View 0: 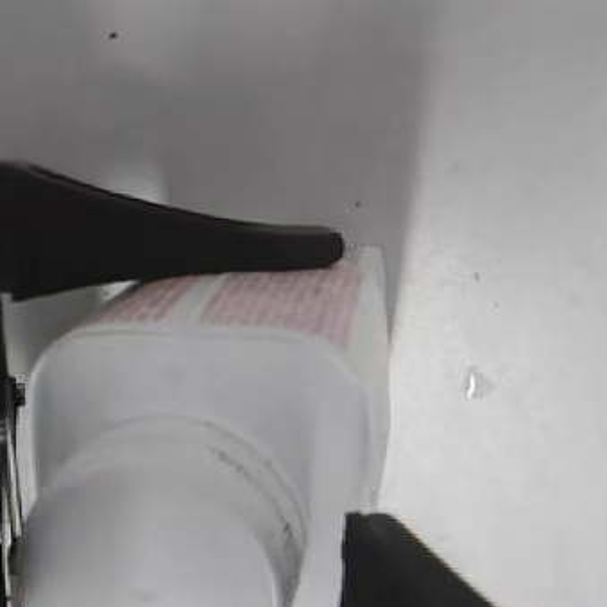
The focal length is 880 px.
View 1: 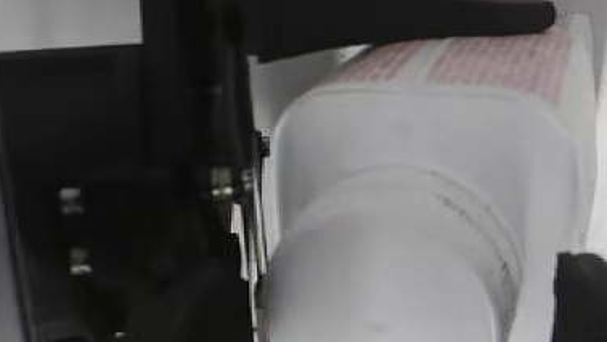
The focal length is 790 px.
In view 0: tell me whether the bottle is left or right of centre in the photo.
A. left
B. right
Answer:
A
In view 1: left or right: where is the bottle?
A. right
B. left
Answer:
A
